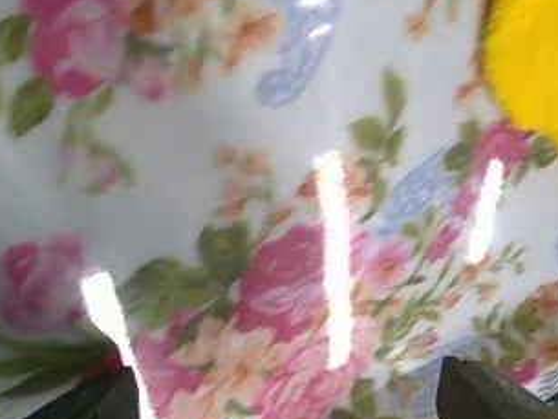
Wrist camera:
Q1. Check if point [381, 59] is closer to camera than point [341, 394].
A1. Yes.

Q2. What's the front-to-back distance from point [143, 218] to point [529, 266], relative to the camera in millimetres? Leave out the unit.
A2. 76

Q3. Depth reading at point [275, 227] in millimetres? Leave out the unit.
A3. 152

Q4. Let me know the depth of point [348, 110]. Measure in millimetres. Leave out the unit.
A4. 147

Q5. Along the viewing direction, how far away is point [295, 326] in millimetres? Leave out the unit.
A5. 170

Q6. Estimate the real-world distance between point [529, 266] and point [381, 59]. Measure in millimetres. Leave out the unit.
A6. 92

